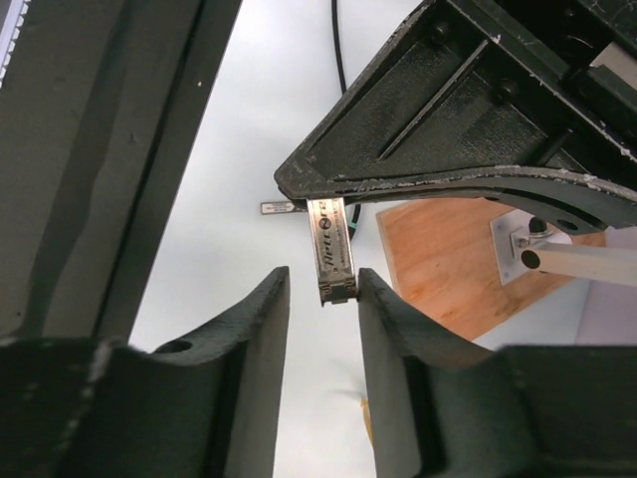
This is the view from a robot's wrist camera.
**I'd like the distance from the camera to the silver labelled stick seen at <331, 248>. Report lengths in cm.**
Approximately 14.7 centimetres

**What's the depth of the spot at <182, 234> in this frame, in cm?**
Approximately 39.2 centimetres

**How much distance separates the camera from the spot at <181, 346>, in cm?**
Approximately 8.0 centimetres

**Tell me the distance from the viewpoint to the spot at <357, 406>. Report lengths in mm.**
Approximately 498 millimetres

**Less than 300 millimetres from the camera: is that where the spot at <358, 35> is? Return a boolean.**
False

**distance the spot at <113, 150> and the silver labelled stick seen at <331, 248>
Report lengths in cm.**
Approximately 29.7 centimetres

